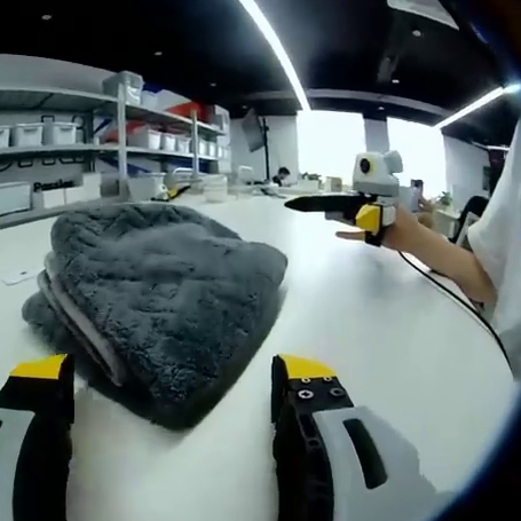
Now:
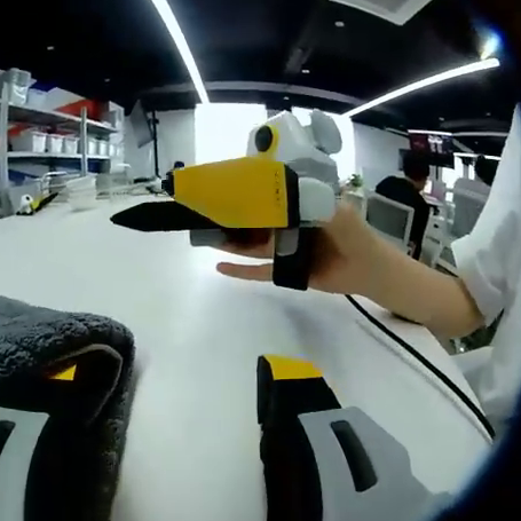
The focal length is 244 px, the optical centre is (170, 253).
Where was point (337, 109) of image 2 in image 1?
[428, 120]
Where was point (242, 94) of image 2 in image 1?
[340, 102]
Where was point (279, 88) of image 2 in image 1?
[374, 98]
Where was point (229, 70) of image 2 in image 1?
[326, 78]
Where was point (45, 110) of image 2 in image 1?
[157, 110]
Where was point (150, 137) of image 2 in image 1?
[262, 143]
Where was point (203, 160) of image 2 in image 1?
[305, 169]
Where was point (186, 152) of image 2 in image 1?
[290, 159]
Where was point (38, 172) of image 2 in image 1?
[150, 167]
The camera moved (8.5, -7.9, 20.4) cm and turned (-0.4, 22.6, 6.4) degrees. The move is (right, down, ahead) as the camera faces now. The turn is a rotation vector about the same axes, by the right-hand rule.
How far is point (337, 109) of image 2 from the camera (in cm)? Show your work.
In image 1: (428, 120)
Lens distortion: too large to triangulate
Depth by eye ≈ 433.5 cm
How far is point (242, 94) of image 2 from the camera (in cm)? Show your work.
In image 1: (340, 102)
Lens distortion: too large to triangulate
Depth by eye ≈ 481.3 cm
